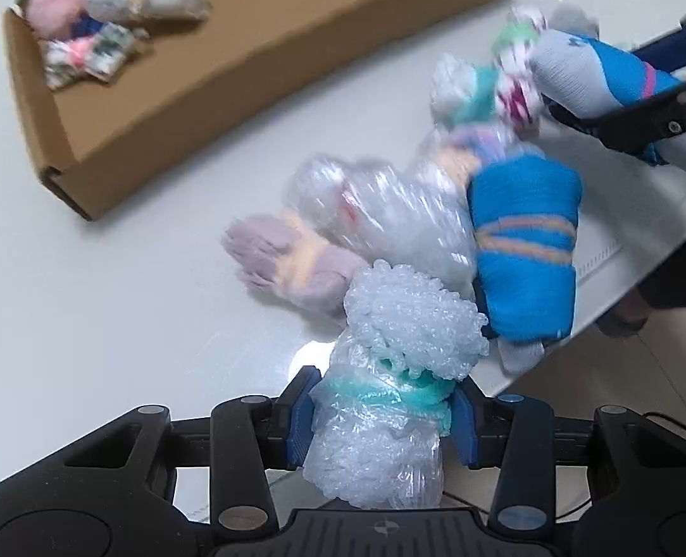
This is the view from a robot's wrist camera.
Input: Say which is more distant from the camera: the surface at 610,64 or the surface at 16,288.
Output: The surface at 16,288.
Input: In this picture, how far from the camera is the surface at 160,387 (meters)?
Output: 0.210 metres.
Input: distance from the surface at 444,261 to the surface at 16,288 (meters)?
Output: 0.247 metres.
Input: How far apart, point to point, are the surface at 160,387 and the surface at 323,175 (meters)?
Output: 0.125 metres.
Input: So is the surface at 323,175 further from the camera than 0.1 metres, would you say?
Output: Yes.
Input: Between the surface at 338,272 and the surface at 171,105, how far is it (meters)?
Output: 0.117 metres.
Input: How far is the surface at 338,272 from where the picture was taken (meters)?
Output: 0.183 metres.
